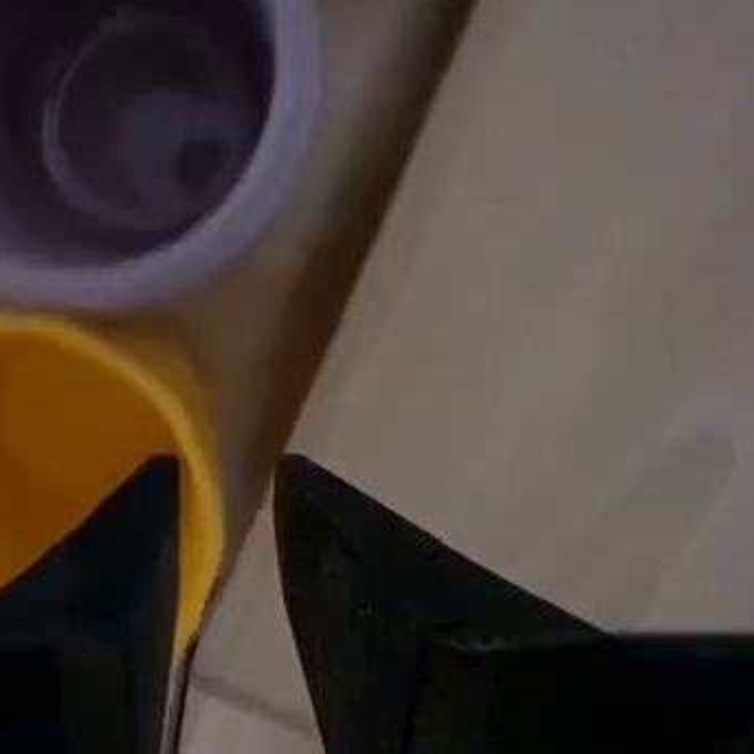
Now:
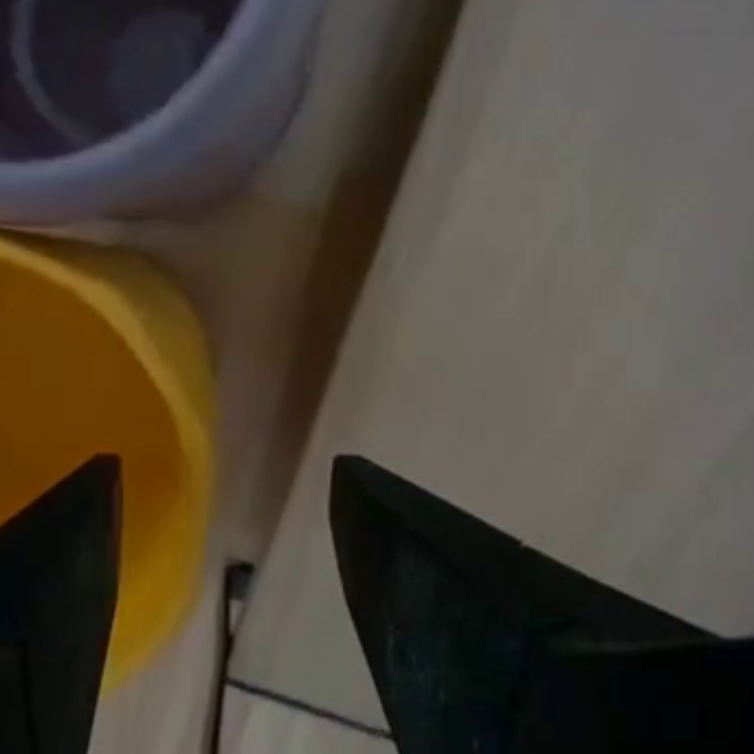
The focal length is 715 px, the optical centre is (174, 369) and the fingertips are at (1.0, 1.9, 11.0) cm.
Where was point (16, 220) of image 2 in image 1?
[48, 305]
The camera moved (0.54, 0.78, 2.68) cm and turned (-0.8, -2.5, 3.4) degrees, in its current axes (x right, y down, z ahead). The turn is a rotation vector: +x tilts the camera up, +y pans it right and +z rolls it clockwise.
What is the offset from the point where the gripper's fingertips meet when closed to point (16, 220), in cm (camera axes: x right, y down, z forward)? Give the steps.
Match in image 1: (48, 305)
Lens distortion: small
Without the rotation = (48, 305) rotated by (0.8, 2.5, -3.4) degrees = (76, 302)
Disparity in y = 302 − 220 = 82 px
Pixels from centre = 302 − 369 = -67 px
Depth = (focal length × move down − pixels from centre × move ahead) ÷ disparity = (715 × 0.78 − (-67) × 2.68) ÷ 82 = (557.7 − (-179.56)) ÷ 82 = 737.26 ÷ 82 = 9.0 cm
Right of the camera = (x − centre x) × depth ÷ focal length = (16 − 174) × 9.0 ÷ 715 = -2.0 cm
Down from the camera = (y − centre y) × depth ÷ focal length = (220 − 369) × 9.0 ÷ 715 = -1.9 cm
Offset = (right, down, depth) − fingertips = (-2.0, -1.9, 9.0) − (1.0, 1.9, 11.0) = (-3.0, -3.8, -2.0) cm
Between the fingers? no
